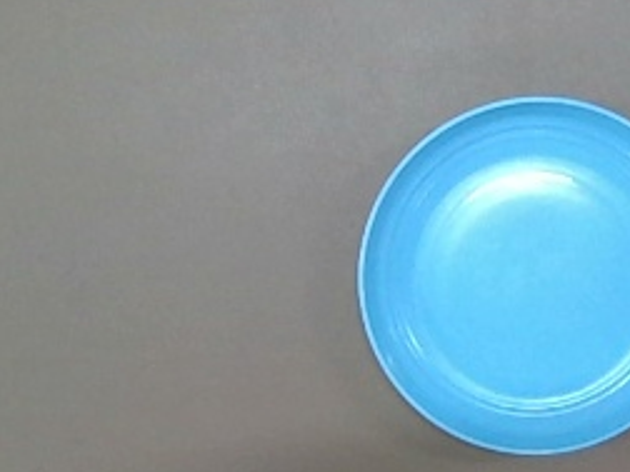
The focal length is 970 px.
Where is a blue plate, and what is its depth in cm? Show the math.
Position in the image: (538, 268)
Edges: (536, 98), (536, 453)
Size in the image = 453 - 98 = 355 px
Real size ≈ 19.7 cm
Depth = focal length * real size / size in the image = 970 * 19.7 / 355 = 53.8 cm
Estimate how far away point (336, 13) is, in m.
0.535
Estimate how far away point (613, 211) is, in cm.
54.7
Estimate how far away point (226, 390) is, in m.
0.571
